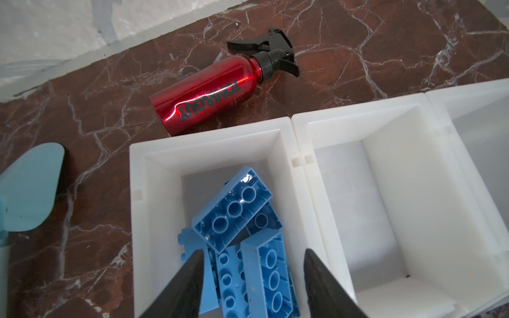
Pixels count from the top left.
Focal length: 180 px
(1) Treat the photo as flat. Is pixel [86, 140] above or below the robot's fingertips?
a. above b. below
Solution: a.
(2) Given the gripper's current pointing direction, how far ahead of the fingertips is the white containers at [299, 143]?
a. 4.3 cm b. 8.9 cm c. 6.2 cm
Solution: c.
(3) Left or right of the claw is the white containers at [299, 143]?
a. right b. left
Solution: a.
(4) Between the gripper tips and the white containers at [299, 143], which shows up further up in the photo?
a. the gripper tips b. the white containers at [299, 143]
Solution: b.
